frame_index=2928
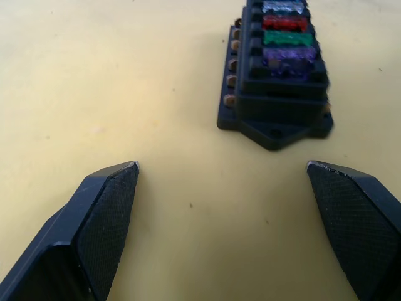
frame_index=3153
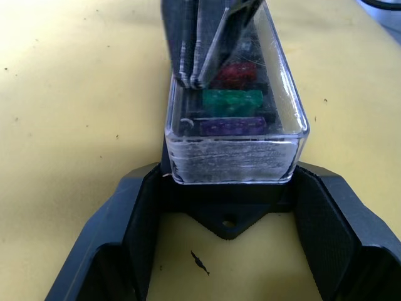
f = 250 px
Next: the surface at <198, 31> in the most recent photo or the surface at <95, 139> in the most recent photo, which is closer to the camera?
The surface at <198, 31> in the most recent photo.

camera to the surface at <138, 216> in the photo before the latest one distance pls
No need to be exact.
94 mm.

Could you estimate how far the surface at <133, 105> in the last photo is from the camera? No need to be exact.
126 mm.

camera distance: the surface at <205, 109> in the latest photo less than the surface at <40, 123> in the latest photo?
Yep.

